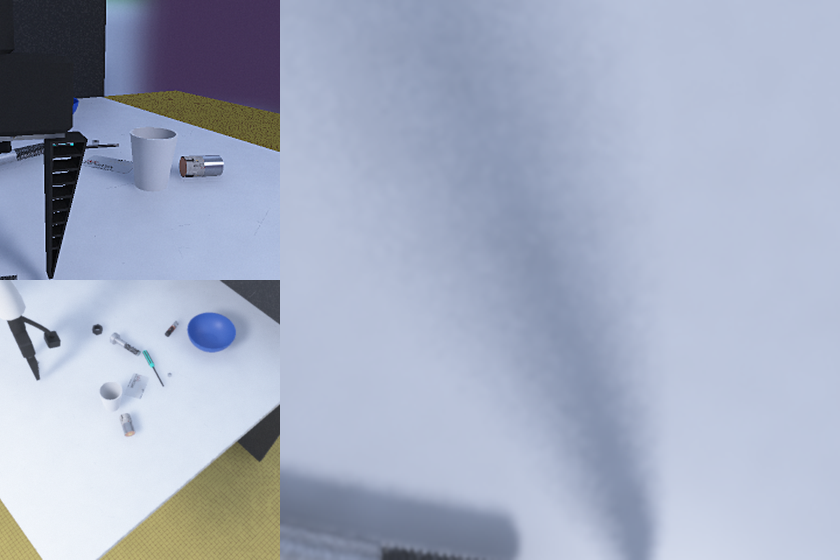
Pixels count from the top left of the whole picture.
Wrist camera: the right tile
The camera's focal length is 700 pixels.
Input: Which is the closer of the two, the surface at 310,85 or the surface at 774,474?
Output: the surface at 310,85
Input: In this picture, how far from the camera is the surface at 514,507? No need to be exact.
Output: 0.11 meters
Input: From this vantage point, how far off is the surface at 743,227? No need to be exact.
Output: 0.10 meters
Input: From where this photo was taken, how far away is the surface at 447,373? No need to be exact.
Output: 0.10 meters
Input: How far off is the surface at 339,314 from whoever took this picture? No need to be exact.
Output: 0.10 meters
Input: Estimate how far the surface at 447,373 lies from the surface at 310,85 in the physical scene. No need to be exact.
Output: 0.04 meters
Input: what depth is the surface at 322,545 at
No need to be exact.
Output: 0.09 meters
